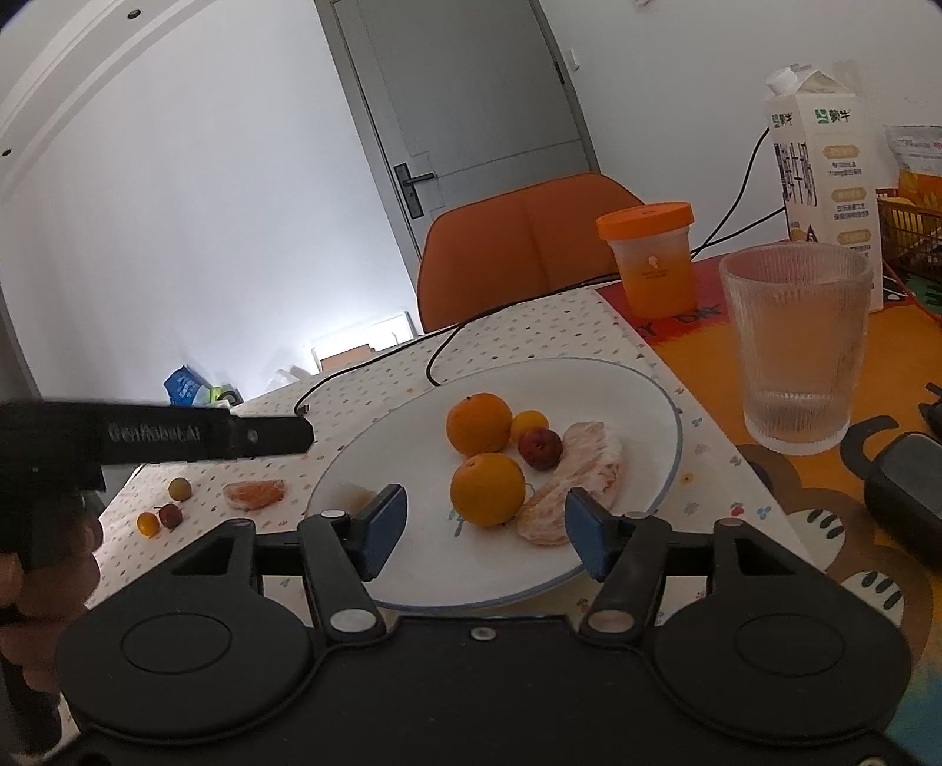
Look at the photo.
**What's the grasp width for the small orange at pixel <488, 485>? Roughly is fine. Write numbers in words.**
four centimetres

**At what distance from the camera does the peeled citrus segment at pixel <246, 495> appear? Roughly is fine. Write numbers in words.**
thirty-two centimetres

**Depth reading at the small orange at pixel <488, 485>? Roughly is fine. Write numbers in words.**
twenty-two centimetres

